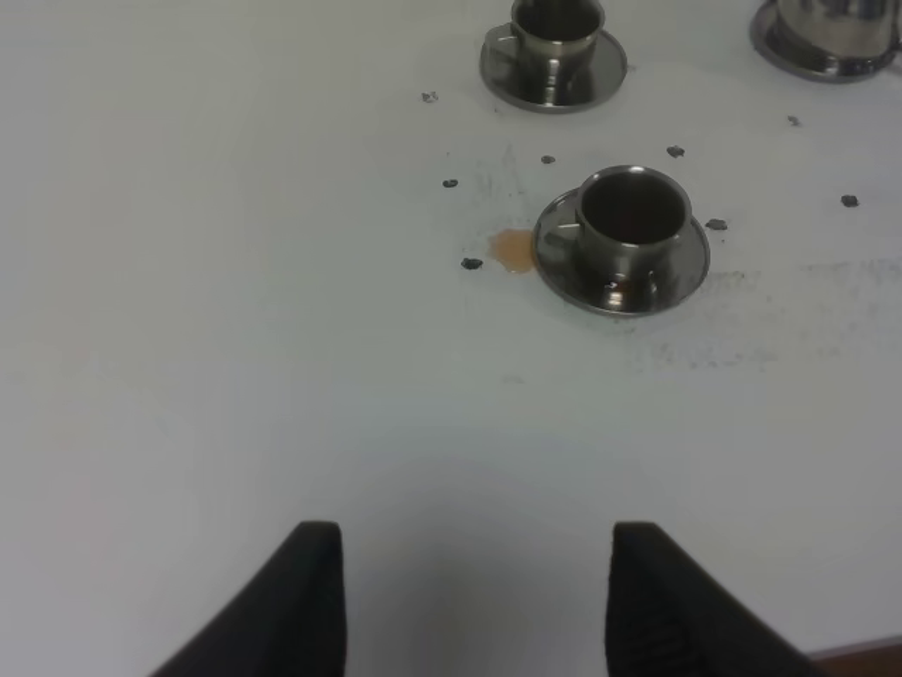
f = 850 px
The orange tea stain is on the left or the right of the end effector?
Right for the orange tea stain.
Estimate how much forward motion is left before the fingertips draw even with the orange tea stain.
0.345 metres ahead.
